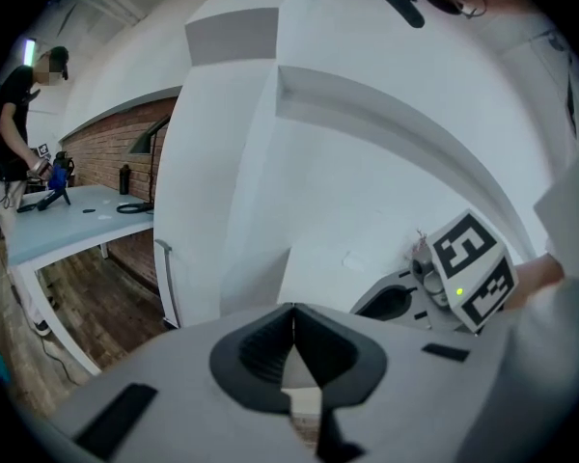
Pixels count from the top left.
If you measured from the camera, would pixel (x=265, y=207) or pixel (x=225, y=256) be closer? Pixel (x=225, y=256).
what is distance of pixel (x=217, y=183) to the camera 46.2 cm.
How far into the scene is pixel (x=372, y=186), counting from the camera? 57.9 cm.
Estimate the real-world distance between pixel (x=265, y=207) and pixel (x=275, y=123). 38.2 cm.
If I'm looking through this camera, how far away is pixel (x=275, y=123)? 55.8 cm.
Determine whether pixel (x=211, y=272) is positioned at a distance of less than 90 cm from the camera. Yes.
